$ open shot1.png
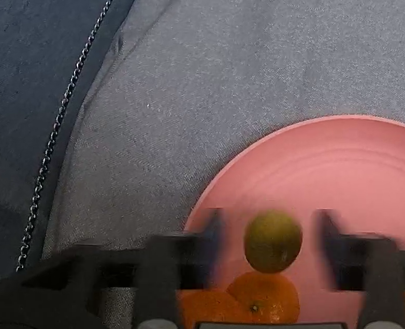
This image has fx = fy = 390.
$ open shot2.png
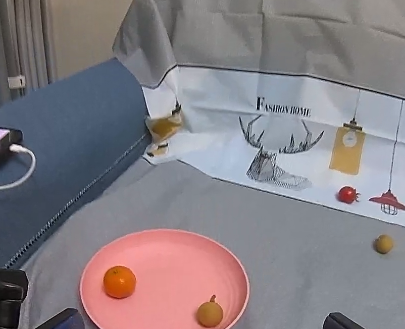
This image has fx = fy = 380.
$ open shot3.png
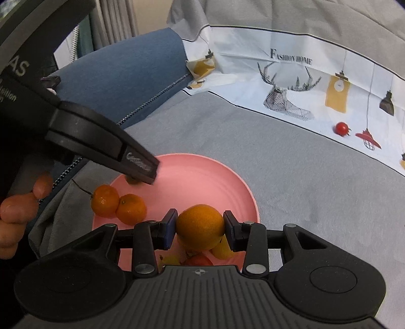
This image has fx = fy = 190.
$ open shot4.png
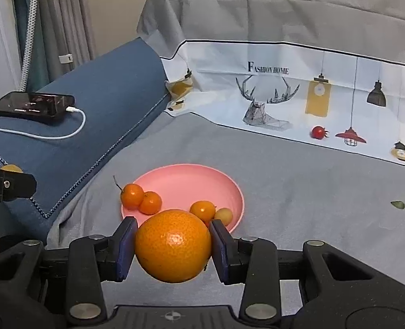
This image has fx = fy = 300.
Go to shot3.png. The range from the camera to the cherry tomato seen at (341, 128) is 312 millimetres.
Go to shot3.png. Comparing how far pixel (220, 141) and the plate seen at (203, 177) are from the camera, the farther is pixel (220, 141).
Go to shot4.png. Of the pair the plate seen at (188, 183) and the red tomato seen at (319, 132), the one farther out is the red tomato.
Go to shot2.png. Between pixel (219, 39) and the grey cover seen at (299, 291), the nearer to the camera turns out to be the grey cover seen at (299, 291).
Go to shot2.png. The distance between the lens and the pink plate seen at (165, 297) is 426 millimetres.
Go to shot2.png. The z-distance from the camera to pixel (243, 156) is 756 millimetres.
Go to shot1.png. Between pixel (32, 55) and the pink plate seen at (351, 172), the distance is 202 millimetres.
